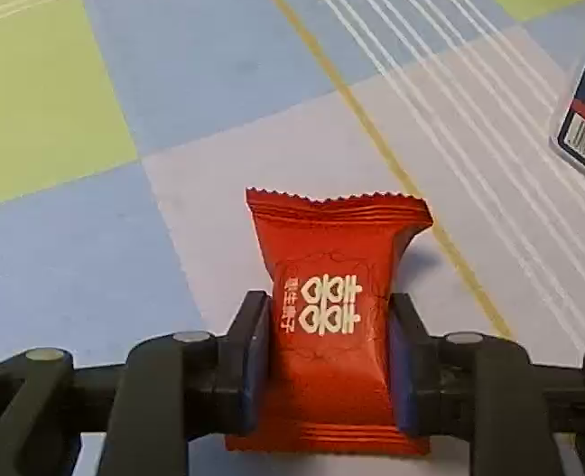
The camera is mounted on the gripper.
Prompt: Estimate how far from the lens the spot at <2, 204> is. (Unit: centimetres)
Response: Somewhere near 19.1 centimetres.

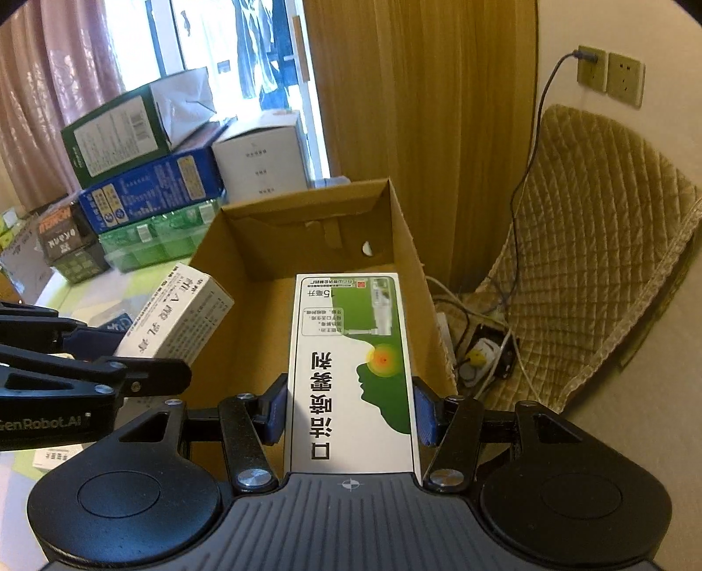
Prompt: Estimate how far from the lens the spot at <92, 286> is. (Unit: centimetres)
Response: Somewhere near 50.3 centimetres.

